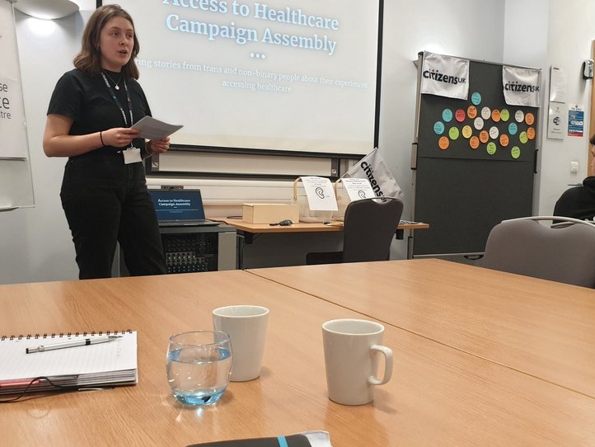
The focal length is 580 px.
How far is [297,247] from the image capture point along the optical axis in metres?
4.26

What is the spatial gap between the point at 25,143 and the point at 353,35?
2426mm

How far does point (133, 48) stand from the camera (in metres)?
2.66

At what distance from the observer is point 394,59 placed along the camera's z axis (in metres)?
4.51

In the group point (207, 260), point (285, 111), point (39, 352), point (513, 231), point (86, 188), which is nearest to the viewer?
point (39, 352)

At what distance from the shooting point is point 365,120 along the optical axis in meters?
4.37

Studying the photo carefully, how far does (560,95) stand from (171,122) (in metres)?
3.31

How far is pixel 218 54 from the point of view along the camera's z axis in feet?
12.6

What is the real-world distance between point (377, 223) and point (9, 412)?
282 cm

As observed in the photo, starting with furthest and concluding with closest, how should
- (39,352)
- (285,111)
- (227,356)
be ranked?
(285,111) > (39,352) > (227,356)

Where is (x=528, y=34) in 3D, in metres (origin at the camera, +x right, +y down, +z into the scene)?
(2.01, -1.65, 4.87)

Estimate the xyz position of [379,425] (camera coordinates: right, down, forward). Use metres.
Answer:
(0.10, 0.24, 0.68)

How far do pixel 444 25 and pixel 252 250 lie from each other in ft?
8.17

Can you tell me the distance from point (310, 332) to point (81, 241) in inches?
66.9

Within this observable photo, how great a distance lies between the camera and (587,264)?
1586 millimetres

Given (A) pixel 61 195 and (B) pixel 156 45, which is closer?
(A) pixel 61 195

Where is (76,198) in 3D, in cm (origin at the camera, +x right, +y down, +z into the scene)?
(-91, -10, 245)

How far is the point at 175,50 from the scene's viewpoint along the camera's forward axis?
371 cm

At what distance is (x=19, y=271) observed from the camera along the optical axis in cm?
346

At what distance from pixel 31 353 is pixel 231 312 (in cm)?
30

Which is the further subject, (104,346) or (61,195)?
(61,195)

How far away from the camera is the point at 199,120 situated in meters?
3.79

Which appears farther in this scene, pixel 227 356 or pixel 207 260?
pixel 207 260
